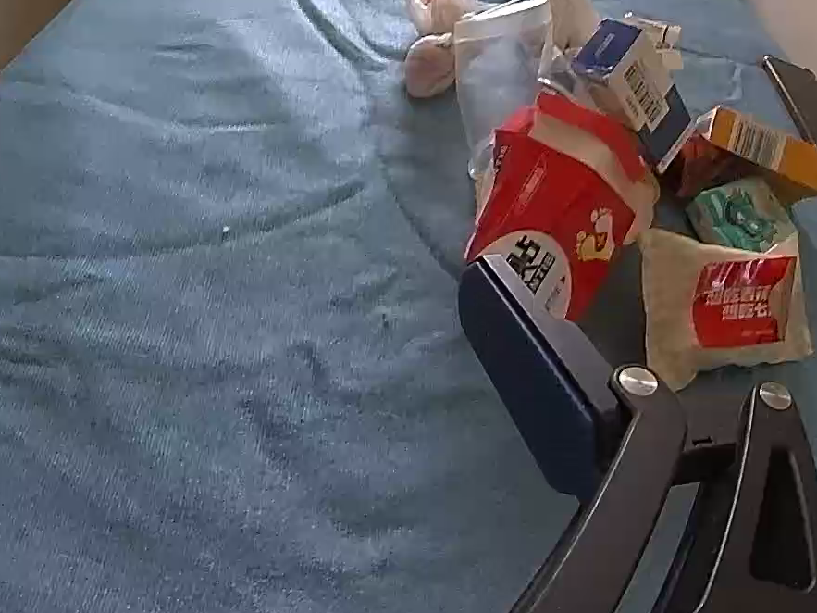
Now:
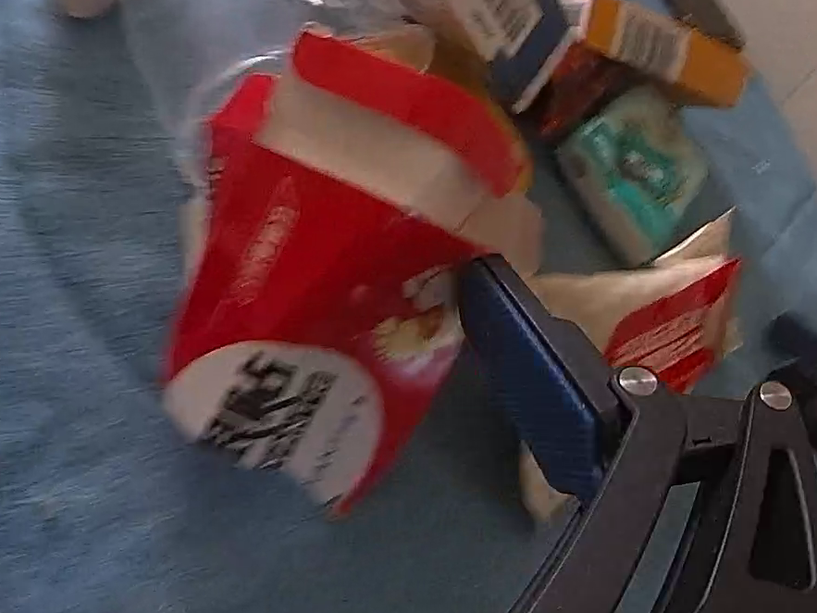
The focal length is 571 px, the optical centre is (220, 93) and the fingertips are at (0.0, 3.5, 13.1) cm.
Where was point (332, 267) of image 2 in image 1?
[560, 197]
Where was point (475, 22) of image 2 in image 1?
[628, 105]
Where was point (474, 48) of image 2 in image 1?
[628, 122]
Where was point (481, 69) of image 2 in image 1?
[634, 137]
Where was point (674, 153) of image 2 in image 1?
[771, 218]
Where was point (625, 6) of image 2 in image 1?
[738, 117]
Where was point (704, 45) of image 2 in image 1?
[796, 147]
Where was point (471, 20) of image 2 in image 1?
[626, 103]
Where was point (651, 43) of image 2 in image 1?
[756, 144]
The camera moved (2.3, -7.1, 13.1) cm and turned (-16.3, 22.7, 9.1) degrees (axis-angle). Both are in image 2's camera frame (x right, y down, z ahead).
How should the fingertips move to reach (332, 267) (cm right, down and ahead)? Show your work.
In image 1: (560, 197)
Lens distortion: noticeable, but triangulation still works here
With the camera's turn undone = (560, 197) rotated by (16.3, -22.7, -9.1) degrees = (299, -2)
Parallax in y = -2 - 267 = -269 px
Pixels from centre = -2 - 93 = -95 px
Depth = (focal length × move down - pixels from centre × move ahead) / parallax = (571 × (-7.1) - (-95) × 13.1) / (-269) = (-4054.1 - (-1244.5)) / (-269) = -2809.6 / (-269) = 10.4 cm
Right of the camera = (x - centre x) × depth / focal length = (332 - 220) × 10.4 / 571 = 2.0 cm
Down from the camera = (y - centre y) × depth / focal length = (267 - 93) × 10.4 / 571 = 3.2 cm
From the fingertips = (right, down, depth) - fingertips = (2.0, 3.2, 10.4) - (0.0, 3.5, 13.1) = (2.0, -0.3, -2.7) cm
Would closing now pinch that exact spot? maybe
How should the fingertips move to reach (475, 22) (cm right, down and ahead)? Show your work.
In image 1: (628, 105)
Lens distortion: too large to triangulate
Depth by eye ≈ 14.1 cm
Right of the camera ≈ 6.8 cm
Down from the camera ≈ -1.9 cm
From the fingertips = (right, down, depth) - fingertips = (6.8, -1.9, 14.1) - (0.0, 3.5, 13.1) = (6.8, -5.4, 1.0) cm
Would closing now pinch that exact spot? no
